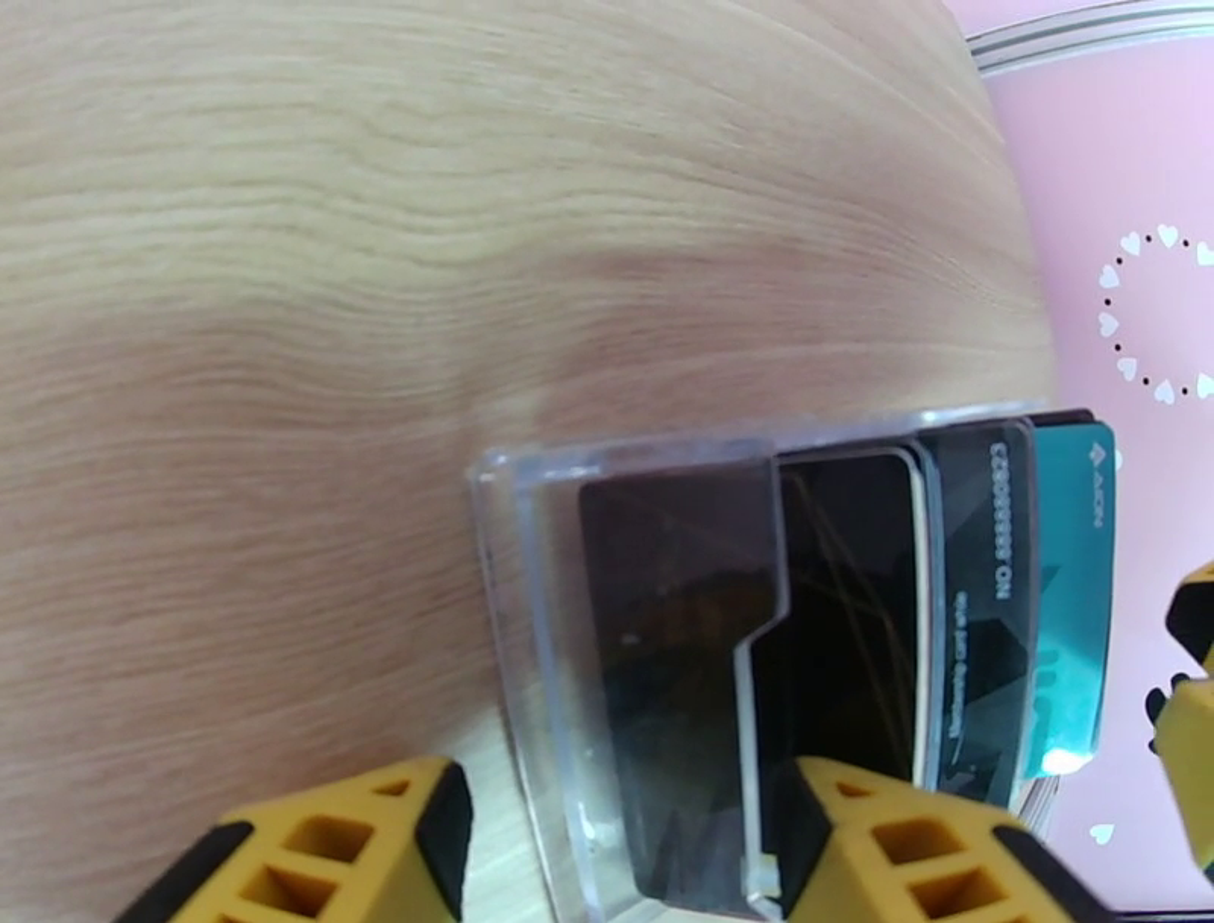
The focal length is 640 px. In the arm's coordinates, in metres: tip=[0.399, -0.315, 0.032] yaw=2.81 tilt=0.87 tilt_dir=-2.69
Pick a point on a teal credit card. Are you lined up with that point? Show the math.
Teal credit card: at (1076, 453)
Spot straight below the gripper: (542, 749)
Offset right in the picture: about 0.084 m
Offset up in the picture: about 0.054 m
Picture right, in the arm's axes = (cos(yaw), sin(yaw)) = (cos(2.81), sin(2.81)) = (-0.946, 0.326)
Picture up, in the arm's axes = (-sin(yaw), cos(yaw)) = (-0.326, -0.946)
Move = offset right * picture right + offset up * picture up = 0.084 * (-0.946, 0.326) + 0.054 * (-0.326, -0.946) = (-0.097, -0.024) m
Target = tip + move = (0.399, -0.315) + (-0.097, -0.024) = (0.302, -0.339) m
Length of the move = sqrt((-0.097)^2 + (-0.024)^2) = 0.100 m
Lined up (within 0.02 m)? 0.100 >= 0.02, so no
